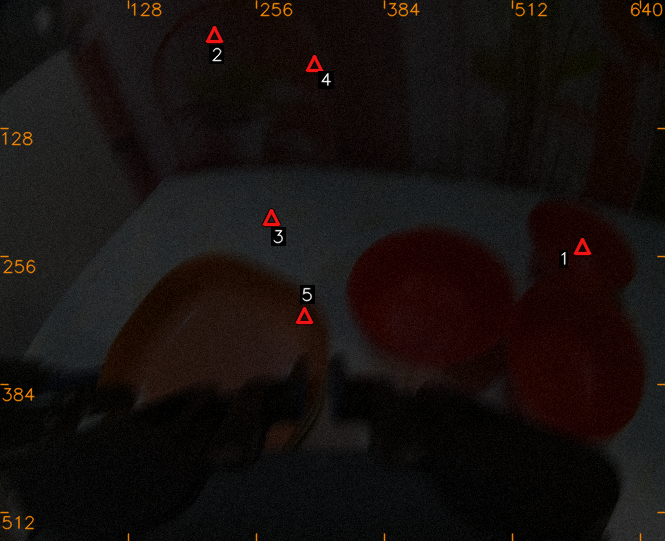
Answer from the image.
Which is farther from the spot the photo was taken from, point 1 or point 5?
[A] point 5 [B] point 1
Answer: B
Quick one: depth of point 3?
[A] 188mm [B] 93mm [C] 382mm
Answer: C
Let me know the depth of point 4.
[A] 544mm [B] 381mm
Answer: B
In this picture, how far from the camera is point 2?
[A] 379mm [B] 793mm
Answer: A
